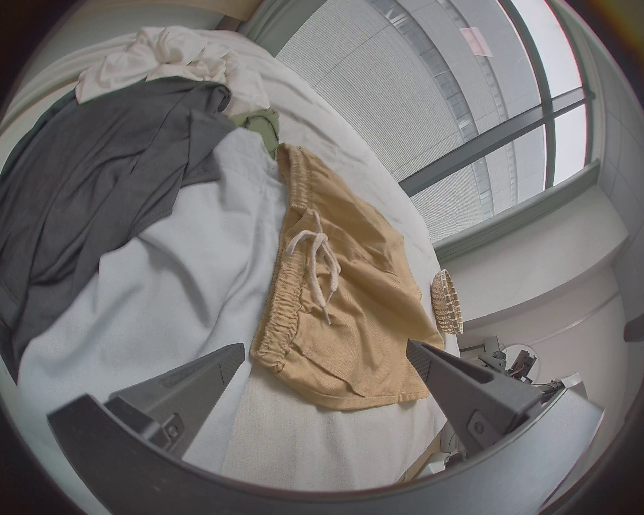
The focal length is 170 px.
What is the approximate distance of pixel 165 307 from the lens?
0.077 meters

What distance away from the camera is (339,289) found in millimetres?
213

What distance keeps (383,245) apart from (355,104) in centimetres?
112.5

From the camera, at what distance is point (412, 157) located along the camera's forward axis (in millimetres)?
1146

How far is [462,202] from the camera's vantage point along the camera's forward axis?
130.8 centimetres

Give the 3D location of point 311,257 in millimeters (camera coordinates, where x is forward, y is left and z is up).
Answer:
(190, 12, 1)

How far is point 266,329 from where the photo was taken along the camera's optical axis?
132 millimetres

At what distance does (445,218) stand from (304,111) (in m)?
1.672

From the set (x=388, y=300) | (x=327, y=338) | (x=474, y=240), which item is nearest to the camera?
(x=327, y=338)

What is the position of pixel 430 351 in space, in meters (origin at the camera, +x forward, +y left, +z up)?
(0.072, -0.055, -0.047)

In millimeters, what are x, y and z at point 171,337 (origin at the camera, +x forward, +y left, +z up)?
(75, 86, -45)

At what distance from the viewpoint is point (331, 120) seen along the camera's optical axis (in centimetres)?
58.5

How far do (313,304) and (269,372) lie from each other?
7.6cm

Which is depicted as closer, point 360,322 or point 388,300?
point 360,322

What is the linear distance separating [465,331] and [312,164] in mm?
2578

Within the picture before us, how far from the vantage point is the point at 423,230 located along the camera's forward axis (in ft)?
3.671

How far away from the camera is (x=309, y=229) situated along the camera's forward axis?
0.199 meters

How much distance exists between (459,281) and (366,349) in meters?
2.084

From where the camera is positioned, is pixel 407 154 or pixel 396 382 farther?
pixel 407 154

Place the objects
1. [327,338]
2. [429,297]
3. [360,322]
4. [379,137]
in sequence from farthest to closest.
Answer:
1. [379,137]
2. [429,297]
3. [360,322]
4. [327,338]

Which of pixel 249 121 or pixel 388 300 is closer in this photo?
pixel 249 121

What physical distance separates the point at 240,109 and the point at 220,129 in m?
0.078

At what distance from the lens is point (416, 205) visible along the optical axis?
1.405 m
